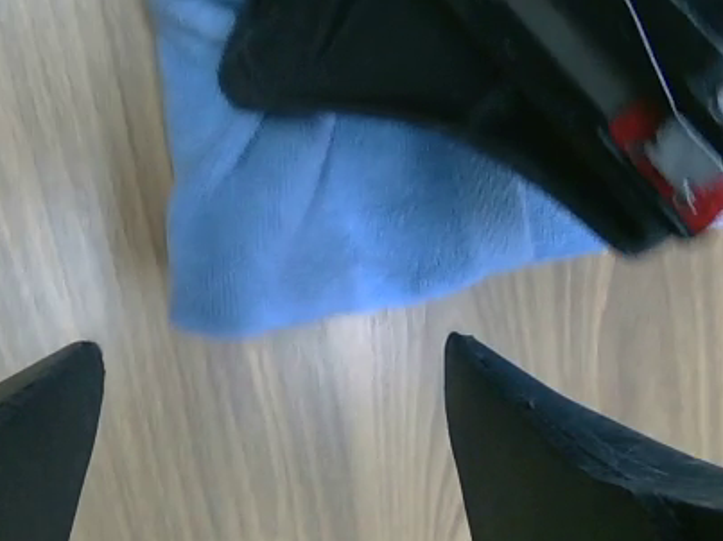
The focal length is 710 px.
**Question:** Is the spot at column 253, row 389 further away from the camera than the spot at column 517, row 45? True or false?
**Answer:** True.

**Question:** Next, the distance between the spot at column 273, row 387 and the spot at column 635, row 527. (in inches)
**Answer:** Roughly 6.9 in in a straight line.

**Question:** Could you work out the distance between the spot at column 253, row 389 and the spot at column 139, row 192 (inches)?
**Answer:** Around 2.9 in, point to point.

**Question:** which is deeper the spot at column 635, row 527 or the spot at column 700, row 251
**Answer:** The spot at column 700, row 251 is deeper.

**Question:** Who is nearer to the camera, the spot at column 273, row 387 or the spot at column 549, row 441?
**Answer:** The spot at column 549, row 441 is nearer the lens.

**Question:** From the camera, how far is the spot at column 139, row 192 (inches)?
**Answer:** Depth: 8.2 in.

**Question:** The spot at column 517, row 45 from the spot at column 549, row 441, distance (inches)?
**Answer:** The distance is about 2.3 in.

